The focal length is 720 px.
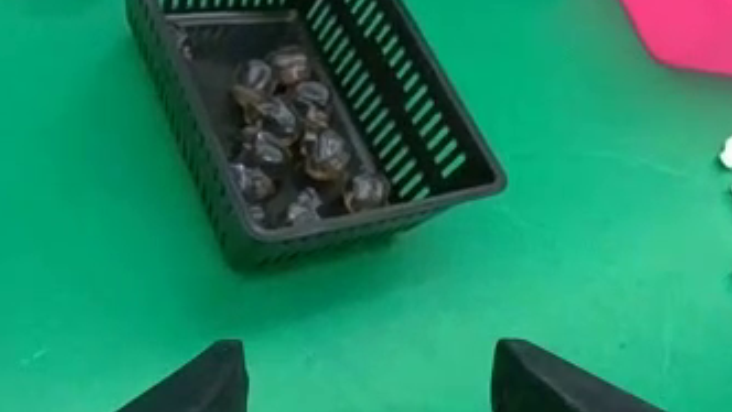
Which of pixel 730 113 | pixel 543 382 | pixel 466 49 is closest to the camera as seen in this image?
pixel 543 382

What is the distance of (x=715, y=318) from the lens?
0.363 meters

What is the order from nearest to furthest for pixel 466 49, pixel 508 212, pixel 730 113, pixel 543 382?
1. pixel 543 382
2. pixel 508 212
3. pixel 466 49
4. pixel 730 113

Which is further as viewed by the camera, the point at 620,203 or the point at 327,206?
the point at 620,203

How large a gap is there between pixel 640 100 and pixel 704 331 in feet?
0.495

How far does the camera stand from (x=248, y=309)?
25.9 cm

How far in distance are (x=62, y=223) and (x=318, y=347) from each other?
4.04 inches

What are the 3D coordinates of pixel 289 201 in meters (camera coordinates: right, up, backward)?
(-0.030, 0.002, -0.280)

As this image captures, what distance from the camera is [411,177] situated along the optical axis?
295mm

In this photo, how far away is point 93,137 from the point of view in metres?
0.271

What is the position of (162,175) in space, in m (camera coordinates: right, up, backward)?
(-0.080, 0.012, -0.275)

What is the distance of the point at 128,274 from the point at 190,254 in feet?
0.081

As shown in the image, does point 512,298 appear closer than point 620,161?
Yes

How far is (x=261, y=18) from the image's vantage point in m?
0.328

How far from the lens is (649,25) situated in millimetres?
473

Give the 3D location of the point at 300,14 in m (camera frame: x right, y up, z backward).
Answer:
(-0.031, 0.087, -0.332)

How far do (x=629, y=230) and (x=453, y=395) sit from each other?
0.151 m

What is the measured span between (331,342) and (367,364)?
0.016 metres

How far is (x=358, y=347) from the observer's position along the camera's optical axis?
0.885 ft

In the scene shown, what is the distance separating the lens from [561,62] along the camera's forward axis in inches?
16.90

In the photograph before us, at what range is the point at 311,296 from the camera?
0.274 meters

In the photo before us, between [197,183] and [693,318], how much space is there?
247mm

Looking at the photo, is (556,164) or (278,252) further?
(556,164)
